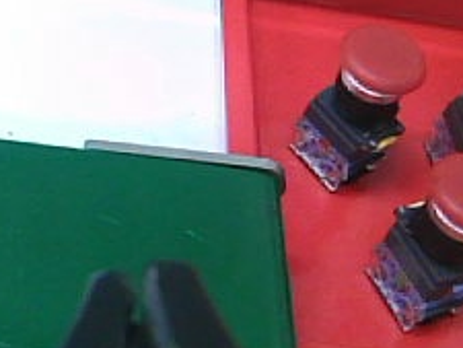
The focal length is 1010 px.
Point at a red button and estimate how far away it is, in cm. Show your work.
Pixel: (381, 58)
Edges: (342, 62), (424, 62)
Span in pixels = 424 - 342 = 82 px
Physical span ≈ 3.6 cm
Depth = focal length × physical span / span in pixels = 1010 × 3.6 / 82 = 44.3 cm
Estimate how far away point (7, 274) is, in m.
0.340
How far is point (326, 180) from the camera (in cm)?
47.2
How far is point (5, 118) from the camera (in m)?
0.469
